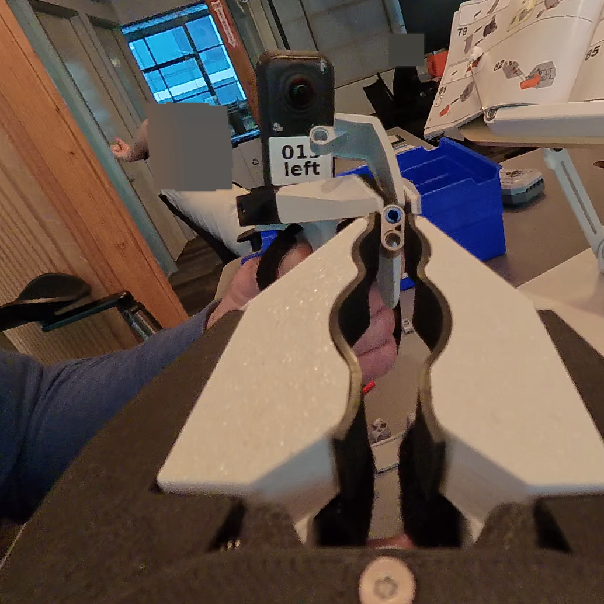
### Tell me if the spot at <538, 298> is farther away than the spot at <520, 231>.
No

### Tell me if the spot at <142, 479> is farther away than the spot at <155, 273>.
No

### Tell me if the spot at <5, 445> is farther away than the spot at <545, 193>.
No

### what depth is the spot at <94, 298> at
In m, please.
Around 0.744 meters

